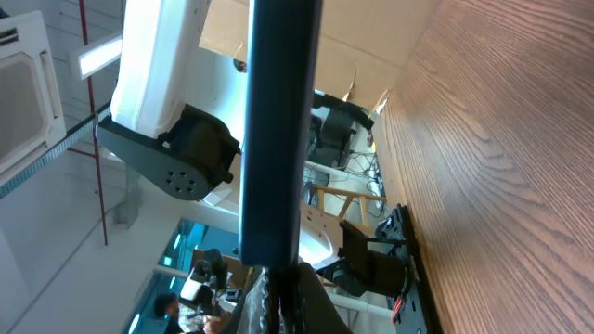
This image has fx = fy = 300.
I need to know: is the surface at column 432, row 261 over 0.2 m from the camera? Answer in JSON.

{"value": true}

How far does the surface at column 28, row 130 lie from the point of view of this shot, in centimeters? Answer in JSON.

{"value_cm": 227.8}

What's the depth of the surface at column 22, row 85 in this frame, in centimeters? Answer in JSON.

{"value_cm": 210.4}

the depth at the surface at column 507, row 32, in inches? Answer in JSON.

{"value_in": 17.5}

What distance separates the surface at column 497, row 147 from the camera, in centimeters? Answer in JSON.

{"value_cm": 39.1}

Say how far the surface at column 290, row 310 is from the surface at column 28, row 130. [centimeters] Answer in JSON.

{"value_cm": 300.8}

